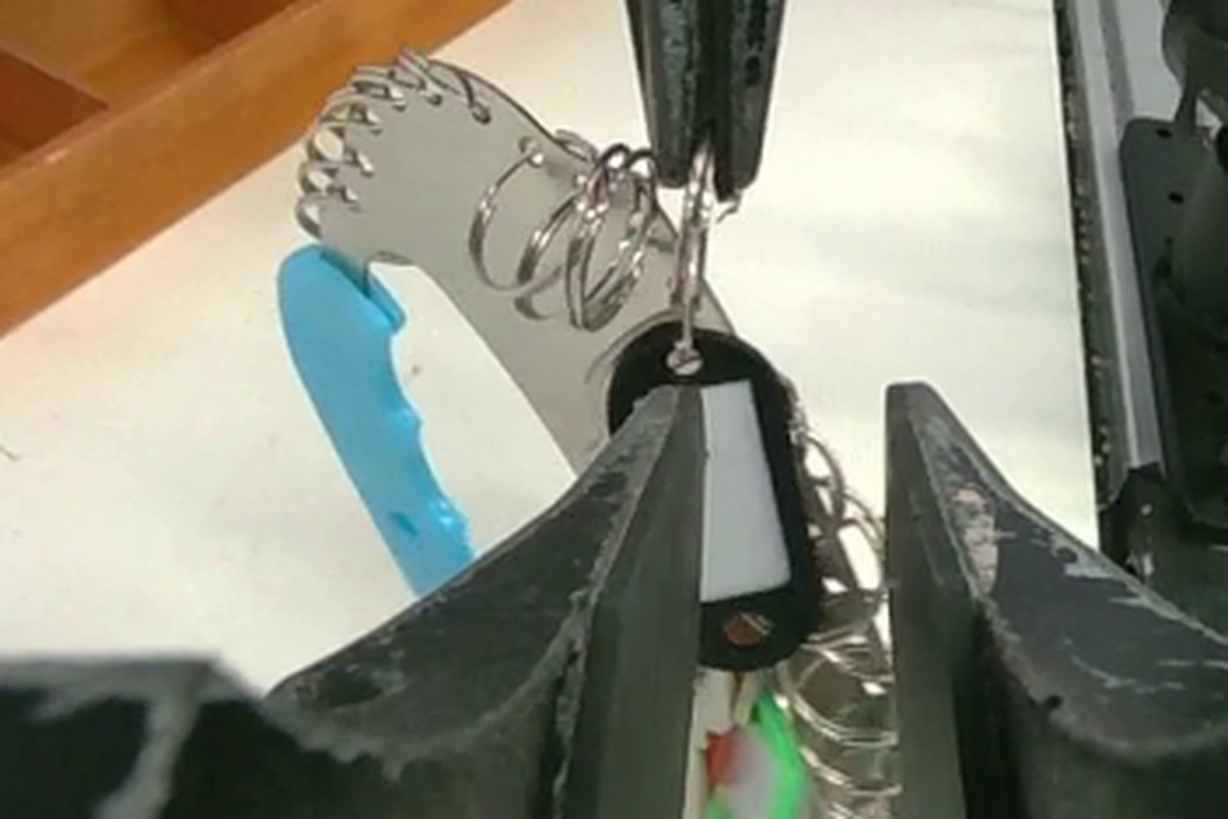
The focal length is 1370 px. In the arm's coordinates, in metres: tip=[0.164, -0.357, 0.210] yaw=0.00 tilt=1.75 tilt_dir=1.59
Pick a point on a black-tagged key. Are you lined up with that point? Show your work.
Black-tagged key: at (757, 586)
Going straight down, the gripper lands at: (767, 604)
Offset right in the image ≈ -0.002 m
Offset up in the image ≈ 0.001 m
Image right, in the arm's axes = (cos(yaw), sin(yaw)) = (cos(0.00), sin(0.00)) = (1.000, 0.000)
Image up, in the arm's axes = (-sin(yaw), cos(yaw)) = (0.000, 1.000)
Move = offset right * image right + offset up * image up = -0.002 * (1.000, 0.000) + 0.001 * (0.000, 1.000) = (-0.002, 0.001) m
Goal = tip + move = (0.164, -0.357) + (-0.002, 0.001) = (0.162, -0.356) m
Distance to move = sqrt((-0.002)^2 + 0.001^2) = 0.002 m
Lined up (within 0.02 m)? 0.002 < 0.02, so yes
